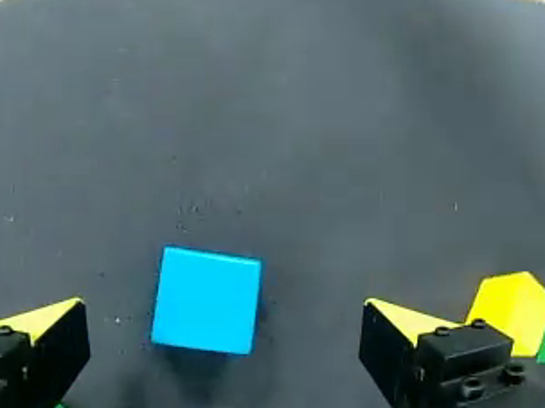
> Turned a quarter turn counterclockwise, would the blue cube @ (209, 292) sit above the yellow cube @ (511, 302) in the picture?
no
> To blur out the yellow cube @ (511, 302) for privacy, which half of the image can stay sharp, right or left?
left
